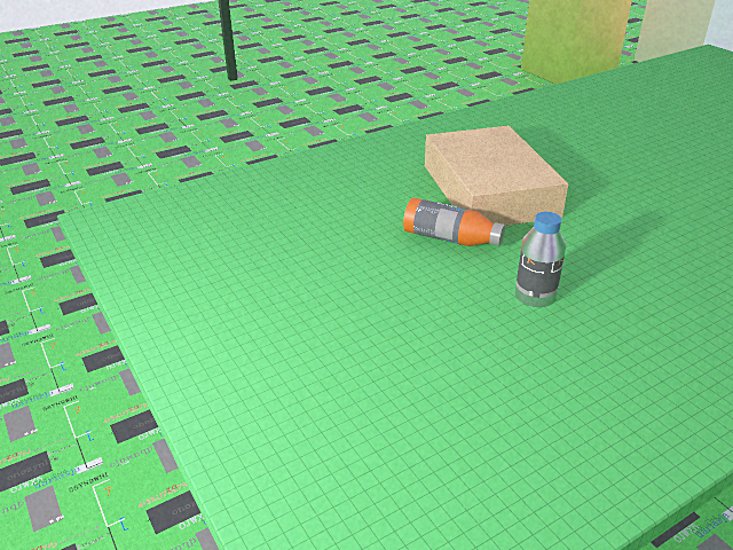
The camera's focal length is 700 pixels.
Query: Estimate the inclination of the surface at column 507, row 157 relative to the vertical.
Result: 90°
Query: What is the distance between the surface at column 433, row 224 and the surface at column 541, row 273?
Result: 18.4 cm
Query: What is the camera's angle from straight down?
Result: 54°
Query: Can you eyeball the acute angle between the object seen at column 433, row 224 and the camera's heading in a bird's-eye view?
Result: 65°
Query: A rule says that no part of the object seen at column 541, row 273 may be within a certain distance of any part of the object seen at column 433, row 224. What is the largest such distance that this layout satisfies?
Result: 6.8 cm
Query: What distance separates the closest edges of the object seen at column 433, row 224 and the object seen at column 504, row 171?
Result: 0.7 cm
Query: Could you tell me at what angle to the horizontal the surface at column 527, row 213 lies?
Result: 90°
